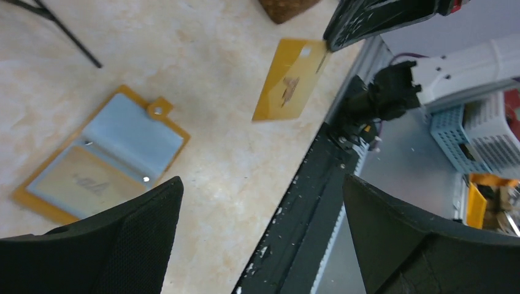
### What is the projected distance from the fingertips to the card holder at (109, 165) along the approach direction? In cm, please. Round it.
approx. 9 cm

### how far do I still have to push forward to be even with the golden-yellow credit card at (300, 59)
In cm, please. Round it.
approx. 11 cm

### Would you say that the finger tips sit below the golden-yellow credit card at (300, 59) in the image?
yes

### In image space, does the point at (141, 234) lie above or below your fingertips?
below

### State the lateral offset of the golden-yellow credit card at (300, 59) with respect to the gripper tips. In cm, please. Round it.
right 3 cm

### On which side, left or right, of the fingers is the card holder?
left

